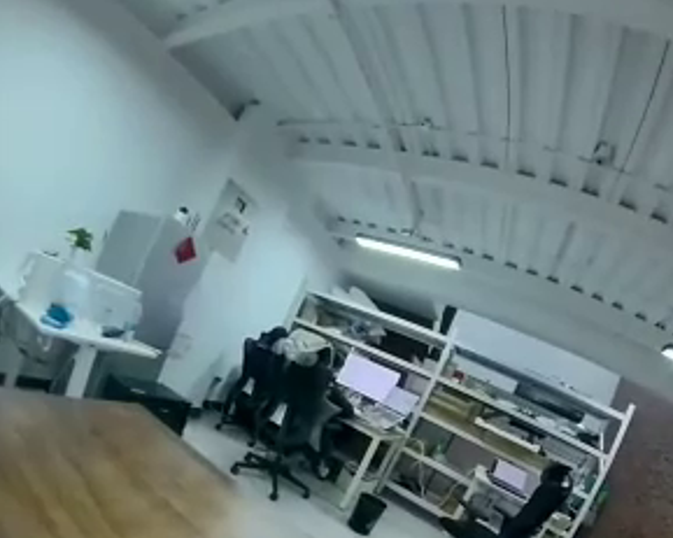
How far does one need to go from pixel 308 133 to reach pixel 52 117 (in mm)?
1819

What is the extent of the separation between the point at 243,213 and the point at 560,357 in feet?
16.16

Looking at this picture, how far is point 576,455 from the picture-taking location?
2.64 meters

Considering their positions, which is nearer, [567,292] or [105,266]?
[105,266]

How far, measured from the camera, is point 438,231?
3452 mm

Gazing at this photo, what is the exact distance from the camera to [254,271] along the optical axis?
10.024 ft

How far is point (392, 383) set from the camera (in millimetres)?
2791

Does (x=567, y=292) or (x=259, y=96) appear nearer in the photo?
(x=259, y=96)

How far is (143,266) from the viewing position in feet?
5.70

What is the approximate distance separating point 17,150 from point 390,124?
2.11m

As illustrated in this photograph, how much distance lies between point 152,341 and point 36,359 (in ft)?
2.31

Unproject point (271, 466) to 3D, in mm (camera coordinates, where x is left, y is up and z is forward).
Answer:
(427, -1324, 2070)

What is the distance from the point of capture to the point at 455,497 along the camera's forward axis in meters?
2.43

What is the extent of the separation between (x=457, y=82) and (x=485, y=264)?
197.6cm

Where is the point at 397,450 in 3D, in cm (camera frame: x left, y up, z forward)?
(-56.7, -152.6, 273.7)

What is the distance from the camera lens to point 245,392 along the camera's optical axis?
2.77 metres

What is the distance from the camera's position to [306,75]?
2288 mm

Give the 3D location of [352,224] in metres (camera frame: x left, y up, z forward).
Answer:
(-0.179, 0.486, 3.996)

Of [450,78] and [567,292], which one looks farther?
[567,292]

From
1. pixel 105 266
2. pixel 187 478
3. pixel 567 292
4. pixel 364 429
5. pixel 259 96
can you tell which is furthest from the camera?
pixel 567 292

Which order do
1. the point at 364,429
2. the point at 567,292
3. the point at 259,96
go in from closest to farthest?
the point at 364,429 → the point at 259,96 → the point at 567,292

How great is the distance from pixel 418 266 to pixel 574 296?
1.62 m

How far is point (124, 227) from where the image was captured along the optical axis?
1937mm
